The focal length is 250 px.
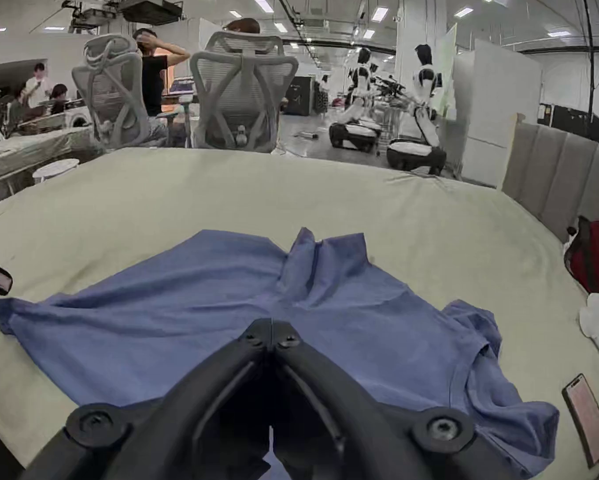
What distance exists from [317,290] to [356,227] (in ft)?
0.771

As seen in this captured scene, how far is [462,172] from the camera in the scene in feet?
8.517

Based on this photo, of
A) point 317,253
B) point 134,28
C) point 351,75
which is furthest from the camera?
point 134,28

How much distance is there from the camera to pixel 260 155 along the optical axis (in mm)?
1015

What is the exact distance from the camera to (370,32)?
550.0cm

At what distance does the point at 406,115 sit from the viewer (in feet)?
10.141

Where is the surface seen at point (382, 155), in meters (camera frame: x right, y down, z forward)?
(1.228, -1.194, 3.372)

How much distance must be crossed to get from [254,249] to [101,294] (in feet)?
0.837

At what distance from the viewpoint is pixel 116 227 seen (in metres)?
0.447

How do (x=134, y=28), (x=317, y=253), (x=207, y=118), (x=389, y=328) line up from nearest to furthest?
(x=389, y=328) < (x=317, y=253) < (x=207, y=118) < (x=134, y=28)

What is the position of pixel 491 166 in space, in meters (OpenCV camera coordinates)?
(2.398, -0.817, 2.432)

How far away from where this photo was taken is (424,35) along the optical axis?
12.508 feet

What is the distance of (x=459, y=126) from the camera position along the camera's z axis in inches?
101.12

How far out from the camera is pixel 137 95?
3.448 feet

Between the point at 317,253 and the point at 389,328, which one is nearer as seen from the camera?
the point at 389,328

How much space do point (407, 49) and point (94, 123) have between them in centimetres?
589.0

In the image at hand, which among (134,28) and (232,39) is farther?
(134,28)

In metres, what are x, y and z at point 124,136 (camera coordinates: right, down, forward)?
(-1.046, -0.598, 1.169)

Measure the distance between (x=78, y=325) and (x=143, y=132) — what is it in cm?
140.5

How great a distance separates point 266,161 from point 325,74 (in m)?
7.018

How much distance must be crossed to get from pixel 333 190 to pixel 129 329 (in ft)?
2.054

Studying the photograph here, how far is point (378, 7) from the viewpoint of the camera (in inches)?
168.82

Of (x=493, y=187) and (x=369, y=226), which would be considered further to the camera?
(x=493, y=187)
